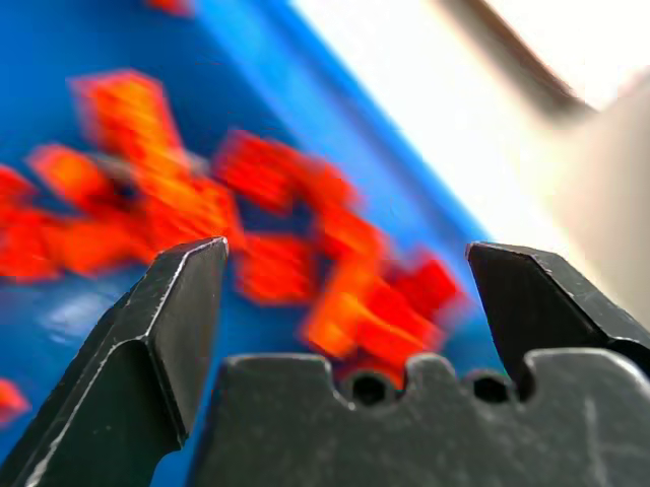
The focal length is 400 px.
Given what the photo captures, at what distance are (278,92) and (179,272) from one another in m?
0.180

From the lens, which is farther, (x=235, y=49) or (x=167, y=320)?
(x=235, y=49)

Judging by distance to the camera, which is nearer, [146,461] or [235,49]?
[146,461]

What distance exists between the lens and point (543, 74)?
0.930 ft

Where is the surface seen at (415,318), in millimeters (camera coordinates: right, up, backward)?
(44, -35, -186)

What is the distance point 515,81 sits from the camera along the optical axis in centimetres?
27.8

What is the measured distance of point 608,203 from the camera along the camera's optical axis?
0.267 m

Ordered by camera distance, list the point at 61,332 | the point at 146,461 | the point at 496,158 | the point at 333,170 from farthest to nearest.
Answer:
1. the point at 496,158
2. the point at 333,170
3. the point at 61,332
4. the point at 146,461

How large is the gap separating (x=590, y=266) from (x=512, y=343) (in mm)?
211

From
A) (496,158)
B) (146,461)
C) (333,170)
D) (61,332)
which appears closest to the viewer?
(146,461)

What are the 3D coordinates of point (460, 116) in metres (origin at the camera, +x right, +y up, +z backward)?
(0.093, 0.084, -0.263)

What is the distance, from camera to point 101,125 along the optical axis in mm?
186

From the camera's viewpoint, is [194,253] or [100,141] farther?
[100,141]

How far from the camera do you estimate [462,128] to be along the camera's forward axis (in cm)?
26.1

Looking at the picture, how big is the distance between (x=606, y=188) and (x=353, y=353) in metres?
0.222

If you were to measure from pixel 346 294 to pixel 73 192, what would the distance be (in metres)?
0.127

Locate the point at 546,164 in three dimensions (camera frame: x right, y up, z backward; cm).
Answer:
(15.2, 5.3, -26.6)

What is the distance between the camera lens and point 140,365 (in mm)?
61

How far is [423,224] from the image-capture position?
0.221 metres

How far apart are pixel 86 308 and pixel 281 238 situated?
92mm

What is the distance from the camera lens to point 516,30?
276mm

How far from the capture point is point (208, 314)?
0.285 ft

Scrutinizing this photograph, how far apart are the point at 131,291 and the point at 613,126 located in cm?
33.9
